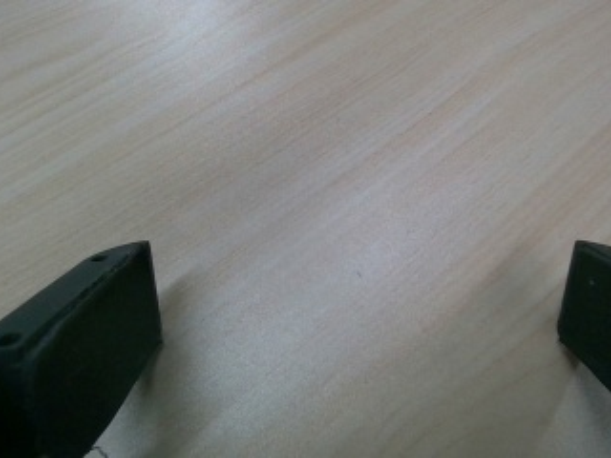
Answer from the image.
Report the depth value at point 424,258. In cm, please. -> ~11.4 cm
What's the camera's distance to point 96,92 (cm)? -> ~15.1 cm
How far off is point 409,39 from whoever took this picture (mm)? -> ~155 mm
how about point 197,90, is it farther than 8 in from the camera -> No
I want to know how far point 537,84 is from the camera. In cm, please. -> ~14.1 cm
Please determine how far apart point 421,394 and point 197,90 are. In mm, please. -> ~122 mm
